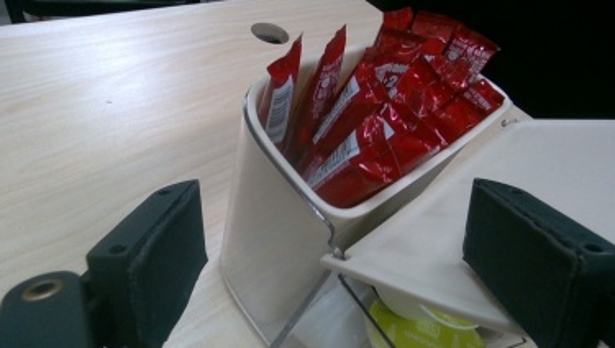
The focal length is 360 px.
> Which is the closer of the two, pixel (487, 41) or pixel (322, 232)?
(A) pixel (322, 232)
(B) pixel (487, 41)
(A)
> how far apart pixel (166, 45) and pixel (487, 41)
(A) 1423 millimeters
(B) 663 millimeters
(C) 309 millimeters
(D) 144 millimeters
(C)
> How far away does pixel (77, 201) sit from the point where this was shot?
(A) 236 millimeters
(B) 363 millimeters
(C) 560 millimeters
(A)
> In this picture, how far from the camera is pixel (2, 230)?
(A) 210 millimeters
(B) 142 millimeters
(A)
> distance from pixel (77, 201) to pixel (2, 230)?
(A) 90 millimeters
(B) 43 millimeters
(B)
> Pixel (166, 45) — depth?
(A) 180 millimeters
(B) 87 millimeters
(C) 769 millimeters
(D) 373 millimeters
(D)
